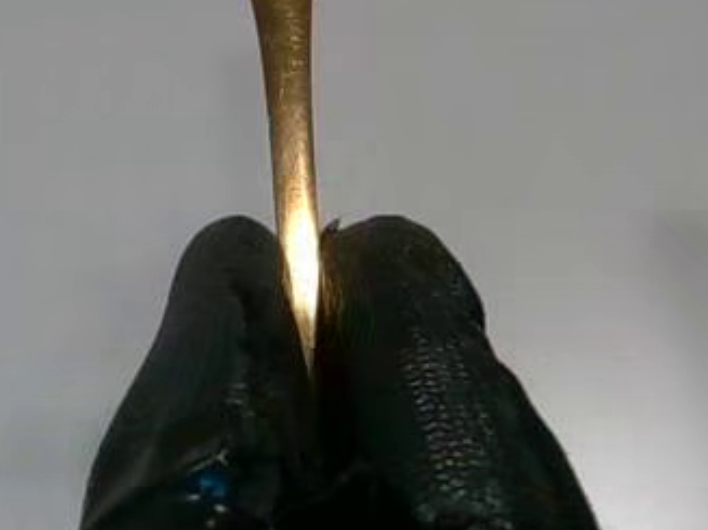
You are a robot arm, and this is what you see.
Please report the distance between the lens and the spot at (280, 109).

10.6 centimetres

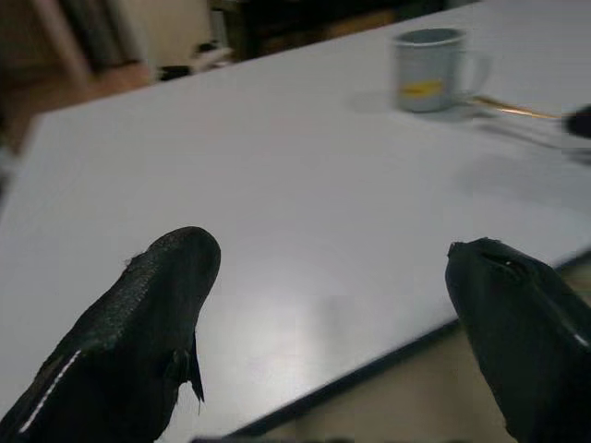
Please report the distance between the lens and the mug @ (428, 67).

41.1 centimetres

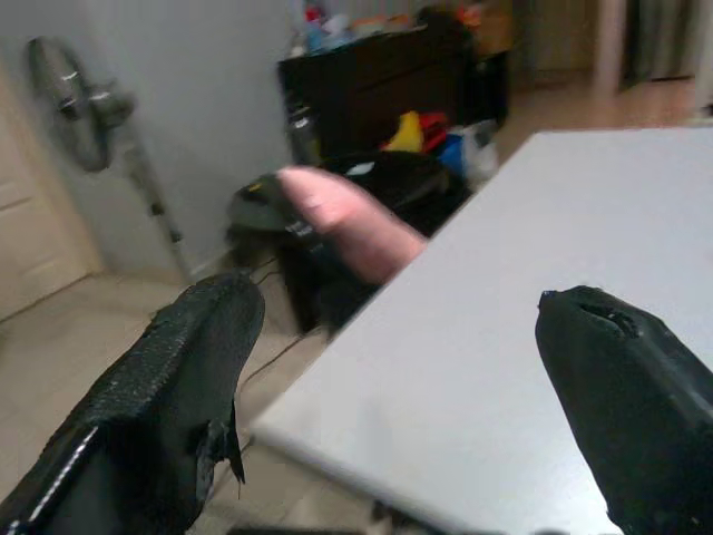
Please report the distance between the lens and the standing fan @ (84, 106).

125.5 centimetres

